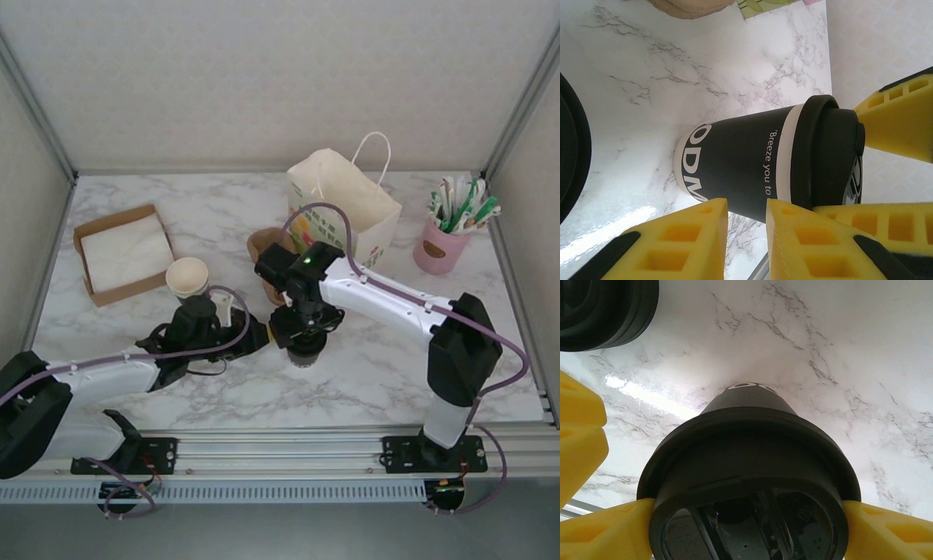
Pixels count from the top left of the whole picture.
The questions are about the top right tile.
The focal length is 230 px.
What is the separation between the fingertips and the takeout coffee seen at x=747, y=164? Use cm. 3.3 cm
